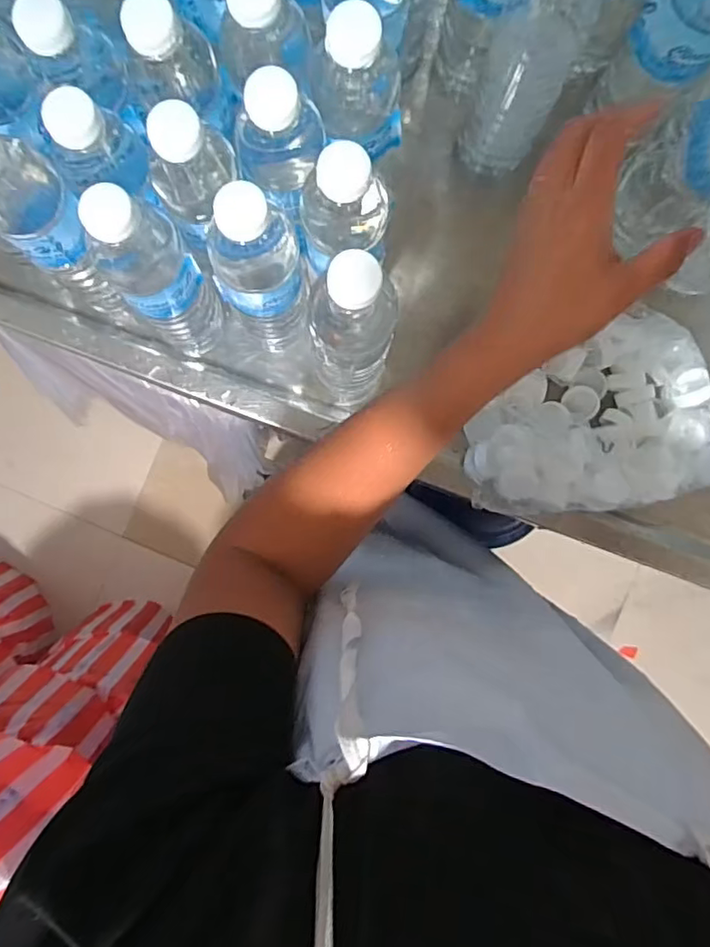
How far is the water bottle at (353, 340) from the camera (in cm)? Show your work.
Opposite edges: (367, 251), (335, 404)
True size ≈ 11.6 cm
Size in the image = √((367 - 335)² + (404 - 251)²) = 156 px
Focal length ≈ 570 px
Depth = focal length · true size / size in the image = 570 · 11.6 / 156 = 42.4 cm
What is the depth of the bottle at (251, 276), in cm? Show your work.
Opposite edges: (232, 180), (280, 351)
True size ≈ 13.2 cm
Size in the image = √((280 - 232)² + (351 - 180)²) = 178 px
Depth = focal length · true size / size in the image = 570 · 13.2 / 178 = 42.3 cm
